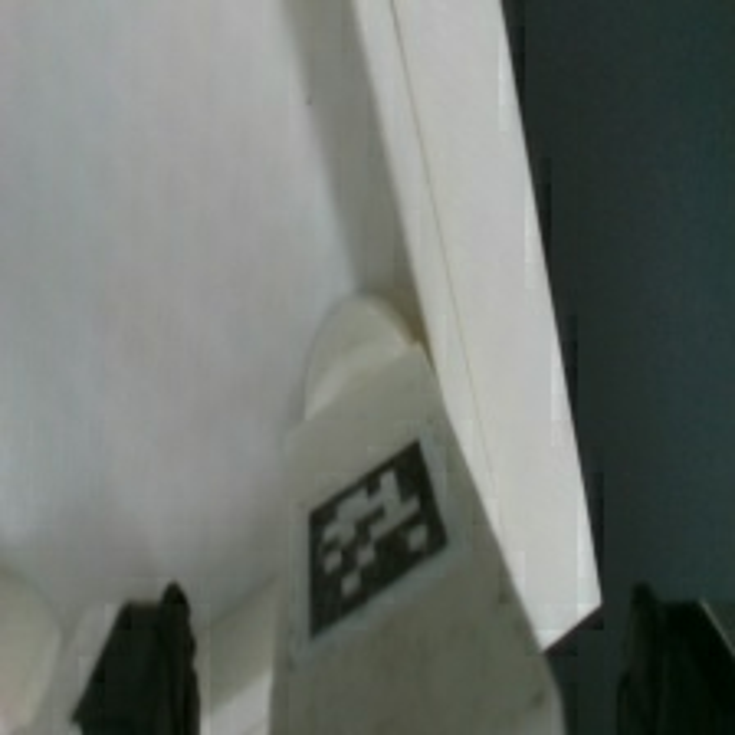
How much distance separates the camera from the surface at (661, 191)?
It's roughly 0.145 metres from the lens.
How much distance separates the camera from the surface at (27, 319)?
It's roughly 0.138 metres from the lens.
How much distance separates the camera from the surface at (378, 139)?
It's roughly 0.136 metres from the lens.
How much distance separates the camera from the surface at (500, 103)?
It's roughly 0.111 metres from the lens.
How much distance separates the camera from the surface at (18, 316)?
It's roughly 0.138 metres from the lens.
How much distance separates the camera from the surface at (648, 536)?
It's roughly 0.164 metres from the lens.
